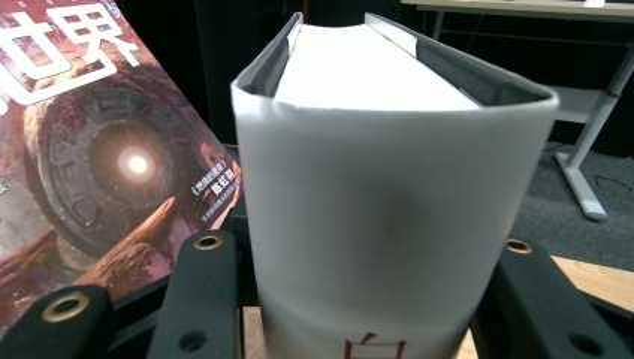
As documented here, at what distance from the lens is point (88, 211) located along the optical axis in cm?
15.7

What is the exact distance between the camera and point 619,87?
1.308m

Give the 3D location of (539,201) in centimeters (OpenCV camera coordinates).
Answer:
(96.4, 9.6, 139.4)

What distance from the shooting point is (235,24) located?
1.211m

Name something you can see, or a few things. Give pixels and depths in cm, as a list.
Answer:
- red-covered book [112,163]: 17.3 cm
- white book [389,208]: 4.6 cm

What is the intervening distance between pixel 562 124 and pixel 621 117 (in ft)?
0.750

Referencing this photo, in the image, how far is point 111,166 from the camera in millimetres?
171

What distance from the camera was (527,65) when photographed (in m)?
1.464

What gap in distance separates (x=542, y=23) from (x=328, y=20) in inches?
36.85

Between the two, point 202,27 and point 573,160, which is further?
point 573,160

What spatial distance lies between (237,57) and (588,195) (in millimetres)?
1567

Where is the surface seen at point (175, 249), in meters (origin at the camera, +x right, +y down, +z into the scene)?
(-0.081, 0.041, 0.188)

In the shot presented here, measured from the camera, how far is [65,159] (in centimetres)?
15.5

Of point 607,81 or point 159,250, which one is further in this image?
point 607,81

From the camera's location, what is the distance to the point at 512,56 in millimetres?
1469

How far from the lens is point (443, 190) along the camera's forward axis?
0.147 ft

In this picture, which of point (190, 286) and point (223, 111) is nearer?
point (190, 286)
